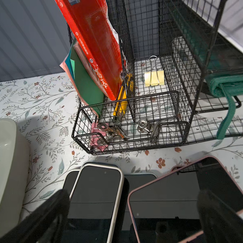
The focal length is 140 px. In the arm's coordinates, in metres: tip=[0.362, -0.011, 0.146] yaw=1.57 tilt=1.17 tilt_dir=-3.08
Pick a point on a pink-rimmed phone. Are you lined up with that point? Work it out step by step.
Pink-rimmed phone: pixel (167, 201)
Where the gripper would land if it went straight down: (149, 220)
Offset right in the image ≈ 0.029 m
Offset up in the image ≈ 0.021 m
Image right, in the arm's axes = (cos(yaw), sin(yaw)) = (cos(1.57), sin(1.57)) = (0.001, 1.000)
Image up, in the arm's axes = (-sin(yaw), cos(yaw)) = (-1.000, 0.001)
Move = offset right × image right + offset up × image up = 0.029 × (0.001, 1.000) + 0.021 × (-1.000, 0.001) = (-0.021, 0.029) m
Goal = tip + move = (0.362, -0.011) + (-0.021, 0.029) = (0.341, 0.018) m
Length of the move = √((-0.021)² + 0.029²) = 0.036 m
Lined up (within 0.02 m)? 0.036 ≥ 0.02, so no
